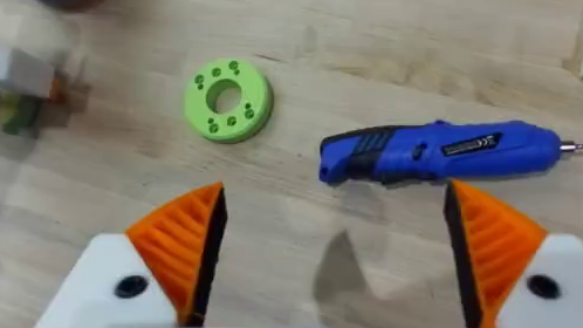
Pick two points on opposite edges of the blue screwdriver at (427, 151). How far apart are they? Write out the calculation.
Actual size ≈ 21.8 cm
Opposite edges: (321, 158), (575, 142)
Size in the image = √((575 - 321)² + (158 - 142)²) = 255 px
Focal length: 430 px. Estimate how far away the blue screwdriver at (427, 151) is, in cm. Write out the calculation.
Distance from the camera = focal length · actual size / size in the image = 430 · 21.8 / 255 = 36.8 cm
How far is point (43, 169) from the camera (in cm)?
46.8
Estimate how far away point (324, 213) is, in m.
0.405
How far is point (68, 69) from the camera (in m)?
0.494
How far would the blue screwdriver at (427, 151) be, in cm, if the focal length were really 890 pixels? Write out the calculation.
Distance from the camera = focal length · actual size / size in the image = 890 · 21.8 / 255 = 76.1 cm
